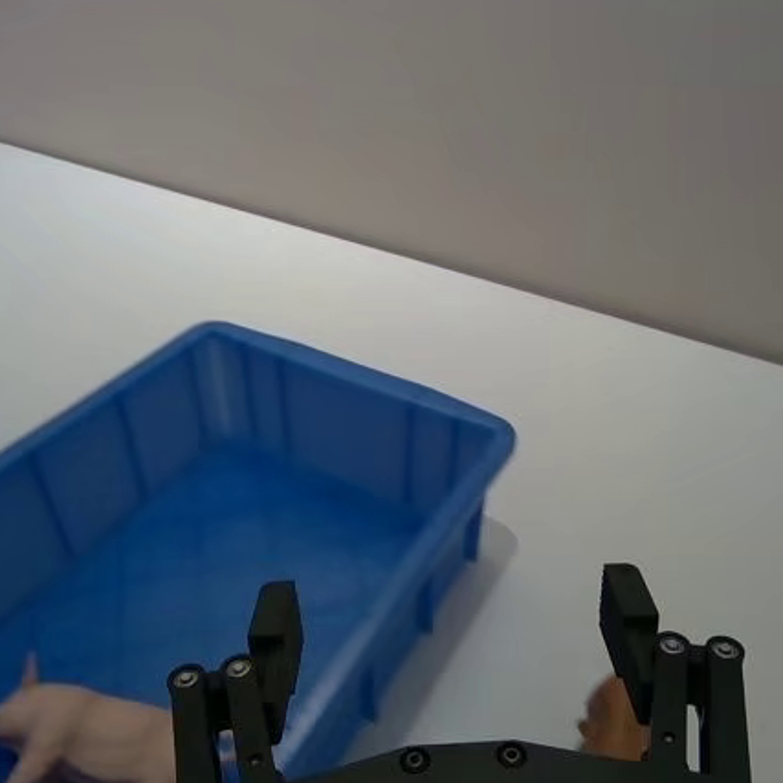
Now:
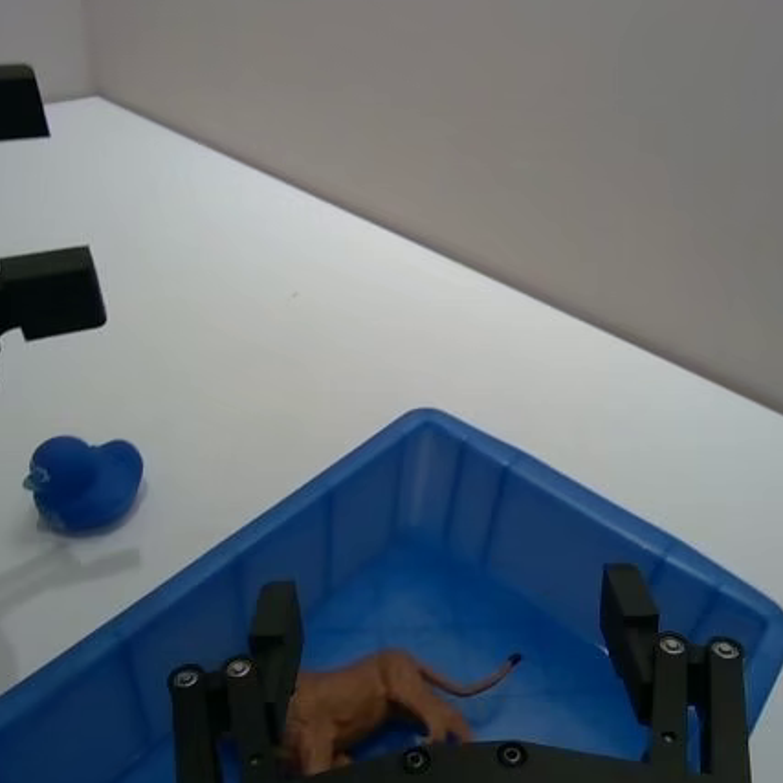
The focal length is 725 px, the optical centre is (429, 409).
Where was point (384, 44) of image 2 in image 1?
[167, 25]
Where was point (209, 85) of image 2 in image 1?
[15, 88]
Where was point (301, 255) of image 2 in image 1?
[122, 233]
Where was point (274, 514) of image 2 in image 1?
[64, 417]
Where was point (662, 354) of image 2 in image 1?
[464, 272]
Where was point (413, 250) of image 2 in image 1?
[232, 215]
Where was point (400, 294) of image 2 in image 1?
[219, 254]
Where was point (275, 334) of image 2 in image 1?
[98, 302]
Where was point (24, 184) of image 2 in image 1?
out of view
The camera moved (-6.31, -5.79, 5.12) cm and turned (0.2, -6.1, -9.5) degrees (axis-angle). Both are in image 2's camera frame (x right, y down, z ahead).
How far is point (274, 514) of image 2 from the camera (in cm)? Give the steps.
Match in image 1: (64, 417)
Lens distortion: small
With the camera's turn undone = (64, 417) rotated by (-0.2, 6.1, 9.5) degrees = (159, 368)
Parallax in y = 368 - 514 = -146 px
Pixels from centre = 368 - 409 = -41 px
Depth = (focal length · move down - pixels from centre · move ahead) / parallax = (725 · (-5.79) - (-41) · 5.12) / (-146) = (-4197.75 - (-209.92)) / (-146) = -3987.83 / (-146) = 27.3 cm
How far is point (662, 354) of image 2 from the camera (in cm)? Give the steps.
Match in image 1: (464, 272)
Lens distortion: small
With the camera's turn undone = (464, 272) rotated by (-0.2, 6.1, 9.5) degrees = (564, 287)
Parallax in x = 564 - 662 = -98 px
Pixels from centre = 564 - 429 = 135 px
Depth = (focal length · move right - pixels from centre · move ahead) / parallax = (725 · (-6.31) - 135 · 5.12) / (-98) = (-4574.75 - 691.2) / (-98) = -5265.95 / (-98) = 53.7 cm
